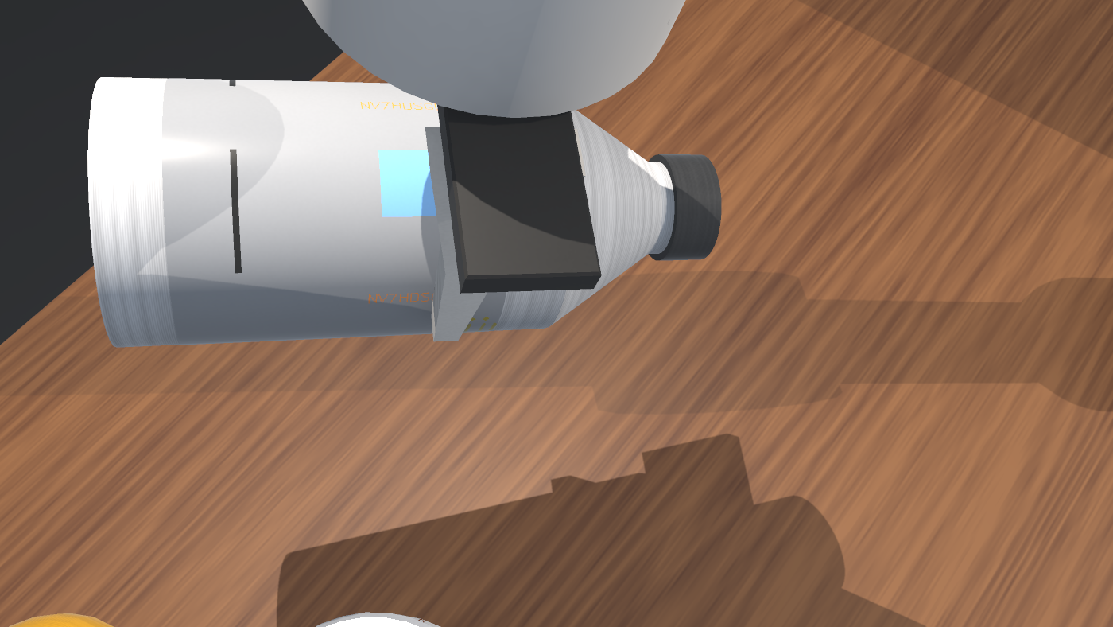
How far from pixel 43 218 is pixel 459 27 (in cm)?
133.6

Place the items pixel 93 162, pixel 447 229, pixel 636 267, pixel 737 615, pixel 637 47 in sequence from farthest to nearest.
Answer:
pixel 636 267 → pixel 737 615 → pixel 93 162 → pixel 447 229 → pixel 637 47

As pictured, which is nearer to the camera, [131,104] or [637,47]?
[637,47]

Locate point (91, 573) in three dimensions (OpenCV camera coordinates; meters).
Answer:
(-0.204, 0.114, 0.448)

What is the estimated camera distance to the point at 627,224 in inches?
10.46

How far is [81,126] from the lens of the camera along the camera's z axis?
1394 mm

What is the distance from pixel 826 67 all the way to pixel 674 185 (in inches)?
13.35

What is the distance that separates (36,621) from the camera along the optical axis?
0.382 meters

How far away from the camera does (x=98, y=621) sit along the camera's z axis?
395 millimetres

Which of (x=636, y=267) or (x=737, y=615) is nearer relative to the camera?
(x=737, y=615)

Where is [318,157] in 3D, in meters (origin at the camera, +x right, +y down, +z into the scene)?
(-0.055, -0.036, 0.233)

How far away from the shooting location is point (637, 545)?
44.6cm

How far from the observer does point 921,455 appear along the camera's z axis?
46.1 cm

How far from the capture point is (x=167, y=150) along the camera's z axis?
0.225 metres

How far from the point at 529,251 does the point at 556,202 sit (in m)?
0.011

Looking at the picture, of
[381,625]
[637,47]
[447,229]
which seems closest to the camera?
[637,47]

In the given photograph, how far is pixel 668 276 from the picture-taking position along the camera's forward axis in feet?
1.680

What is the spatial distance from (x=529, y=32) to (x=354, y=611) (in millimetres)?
338

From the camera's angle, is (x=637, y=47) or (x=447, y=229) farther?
(x=447, y=229)

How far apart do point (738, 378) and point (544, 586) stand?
0.134 metres

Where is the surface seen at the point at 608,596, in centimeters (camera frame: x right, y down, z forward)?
(2.2, 12.1, 43.5)

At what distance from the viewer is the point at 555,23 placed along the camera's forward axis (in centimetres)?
15.5

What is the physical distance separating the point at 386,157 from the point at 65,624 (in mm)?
254
